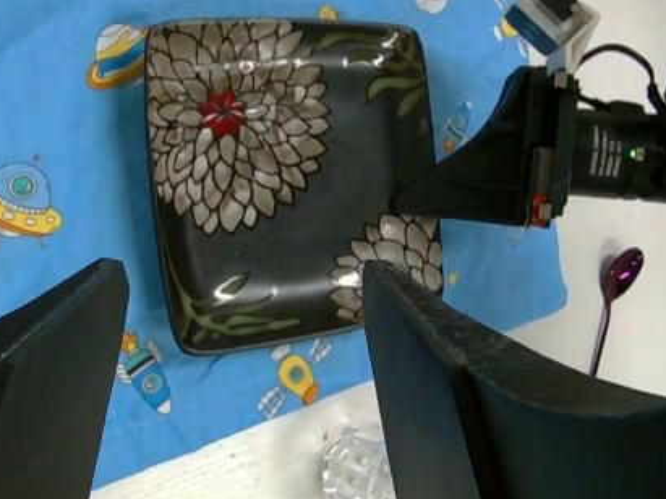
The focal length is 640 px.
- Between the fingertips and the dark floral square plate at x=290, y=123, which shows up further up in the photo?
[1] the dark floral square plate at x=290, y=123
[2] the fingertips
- 1
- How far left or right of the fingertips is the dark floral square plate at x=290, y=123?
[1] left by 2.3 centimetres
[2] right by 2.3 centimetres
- 2
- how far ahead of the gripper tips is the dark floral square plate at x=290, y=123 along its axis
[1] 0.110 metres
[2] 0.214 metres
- 2
